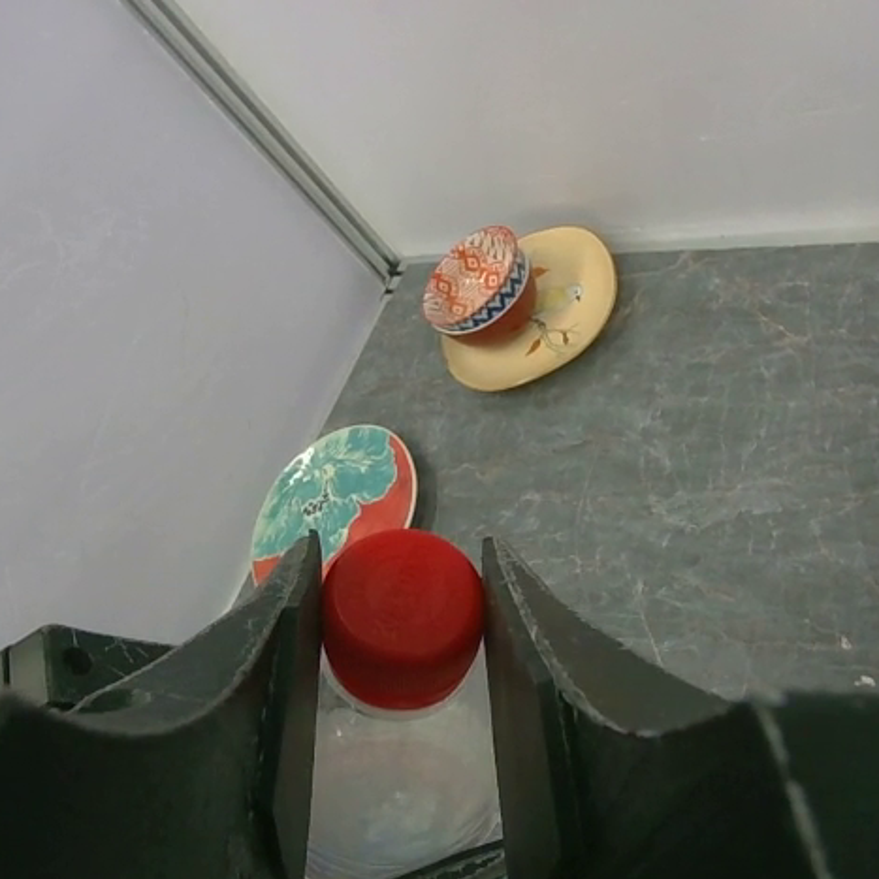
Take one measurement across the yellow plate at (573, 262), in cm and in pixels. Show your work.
True size ≈ 19.3 cm
Edges: (476, 388), (598, 240)
Size in the image = √((598 − 476)² + (388 − 240)²) = 192 px
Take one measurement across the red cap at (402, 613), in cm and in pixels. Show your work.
True size ≈ 3.2 cm
Edges: (402, 529), (402, 708)
Size in the image = 708 − 529 = 179 px
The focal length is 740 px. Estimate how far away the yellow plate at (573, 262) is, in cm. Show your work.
Depth = focal length × true size / size in the image = 740 × 19.3 / 192 = 74.4 cm
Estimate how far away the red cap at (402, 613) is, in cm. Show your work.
Depth = focal length × true size / size in the image = 740 × 3.2 / 179 = 13.2 cm
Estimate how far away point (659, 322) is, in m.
0.68
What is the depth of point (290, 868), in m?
0.10
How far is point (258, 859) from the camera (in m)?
0.08
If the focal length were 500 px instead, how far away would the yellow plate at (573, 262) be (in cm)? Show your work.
Depth = focal length × true size / size in the image = 500 × 19.3 / 192 = 50.3 cm
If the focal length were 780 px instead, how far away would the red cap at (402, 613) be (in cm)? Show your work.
Depth = focal length × true size / size in the image = 780 × 3.2 / 179 = 13.9 cm
